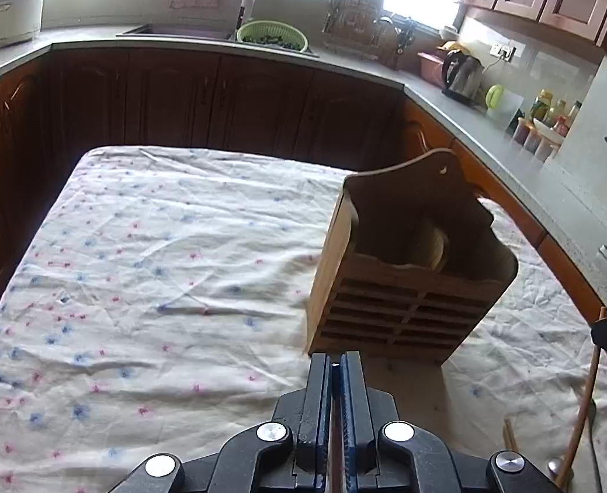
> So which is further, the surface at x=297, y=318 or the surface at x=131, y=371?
The surface at x=297, y=318.
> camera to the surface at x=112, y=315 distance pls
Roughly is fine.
Roughly 29 centimeters.
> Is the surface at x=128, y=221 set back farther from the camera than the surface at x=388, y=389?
Yes.
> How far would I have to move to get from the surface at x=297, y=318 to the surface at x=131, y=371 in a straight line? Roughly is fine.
Roughly 16 centimeters.
